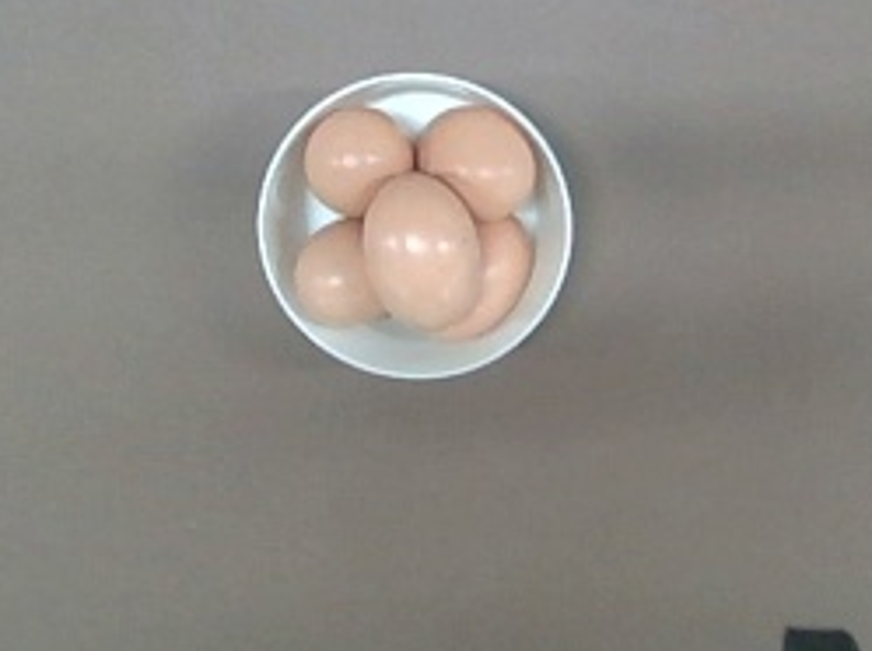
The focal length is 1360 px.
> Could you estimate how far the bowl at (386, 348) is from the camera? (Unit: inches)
21.0 inches
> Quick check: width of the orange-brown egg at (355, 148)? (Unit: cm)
3.9 centimeters
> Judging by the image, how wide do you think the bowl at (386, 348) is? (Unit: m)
0.121 meters
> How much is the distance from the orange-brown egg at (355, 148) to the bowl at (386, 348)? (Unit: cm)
8.3 centimeters
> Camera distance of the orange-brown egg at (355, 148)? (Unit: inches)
19.9 inches
